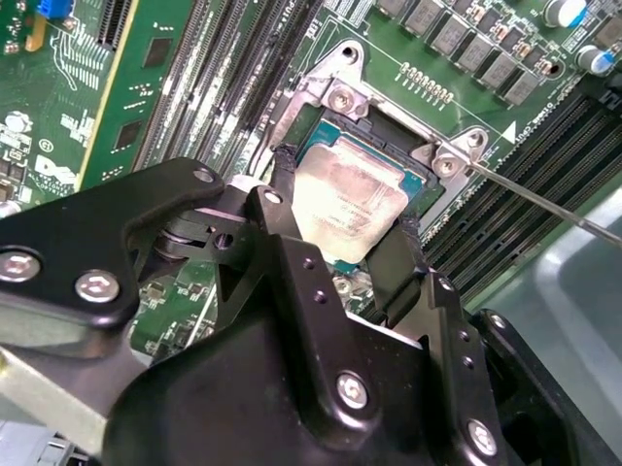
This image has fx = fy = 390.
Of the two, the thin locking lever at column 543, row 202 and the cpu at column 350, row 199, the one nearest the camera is the thin locking lever.
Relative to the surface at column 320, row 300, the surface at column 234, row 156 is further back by 0.068 m.
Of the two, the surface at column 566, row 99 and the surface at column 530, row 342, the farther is the surface at column 530, row 342.
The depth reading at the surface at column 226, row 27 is 0.121 m.
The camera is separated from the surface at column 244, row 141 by 0.143 m.
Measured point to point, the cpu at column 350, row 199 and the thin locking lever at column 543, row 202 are 0.062 m apart.
